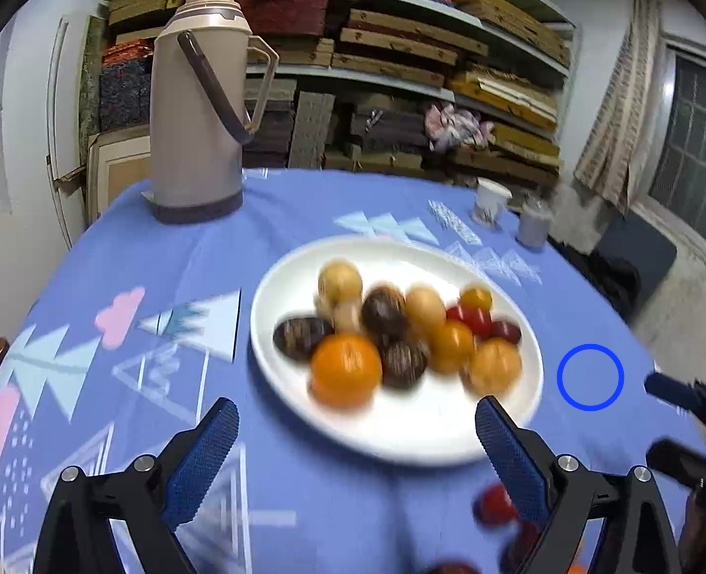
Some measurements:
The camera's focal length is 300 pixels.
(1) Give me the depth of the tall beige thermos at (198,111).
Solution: ~31.8 centimeters.
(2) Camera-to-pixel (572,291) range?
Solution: ~41.8 centimeters.
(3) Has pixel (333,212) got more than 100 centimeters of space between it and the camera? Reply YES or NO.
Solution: NO.
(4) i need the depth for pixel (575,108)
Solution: ~120.4 centimeters.
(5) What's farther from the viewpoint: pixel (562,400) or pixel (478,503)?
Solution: Pixel (562,400).
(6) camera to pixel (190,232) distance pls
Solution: ~38.5 centimeters.
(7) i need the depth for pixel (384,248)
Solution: ~34.5 centimeters.
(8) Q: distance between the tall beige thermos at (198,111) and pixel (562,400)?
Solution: ~54.6 centimeters.
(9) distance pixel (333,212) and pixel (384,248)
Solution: ~17.4 centimeters.
